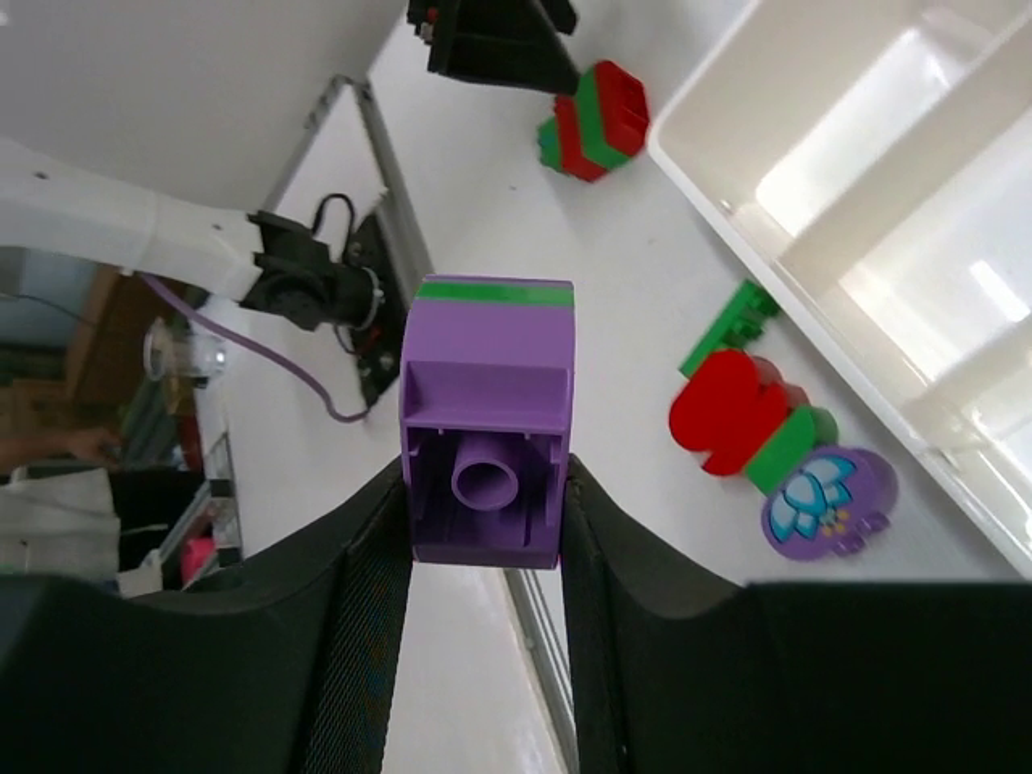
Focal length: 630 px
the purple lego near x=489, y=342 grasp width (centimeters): 3.1
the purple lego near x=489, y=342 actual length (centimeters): 6.1
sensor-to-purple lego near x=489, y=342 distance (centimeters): 11.8
